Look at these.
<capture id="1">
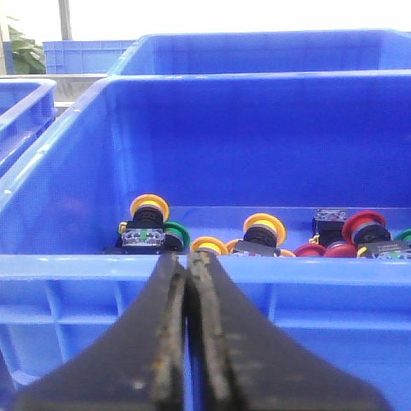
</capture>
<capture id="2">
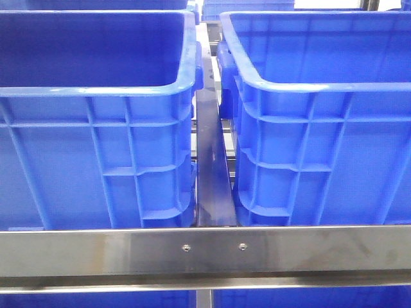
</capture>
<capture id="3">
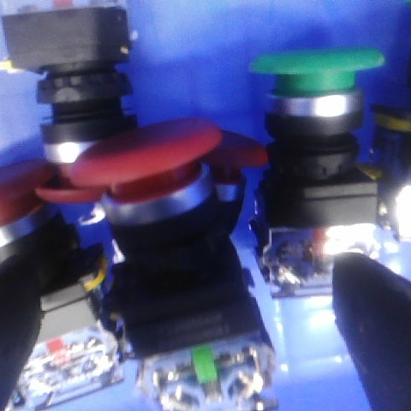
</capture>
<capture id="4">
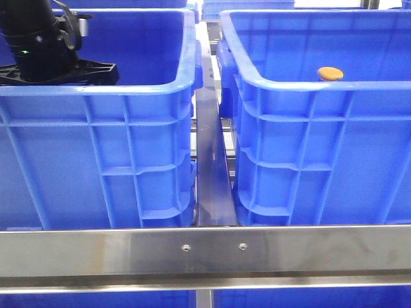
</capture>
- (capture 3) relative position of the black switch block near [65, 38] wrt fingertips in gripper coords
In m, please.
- 0.032 m to the left; 0.069 m up; 0.025 m forward
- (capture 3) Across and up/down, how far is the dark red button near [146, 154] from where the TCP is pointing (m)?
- 0.008 m to the left; 0.046 m up
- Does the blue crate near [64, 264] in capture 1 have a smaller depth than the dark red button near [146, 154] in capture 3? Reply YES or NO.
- NO
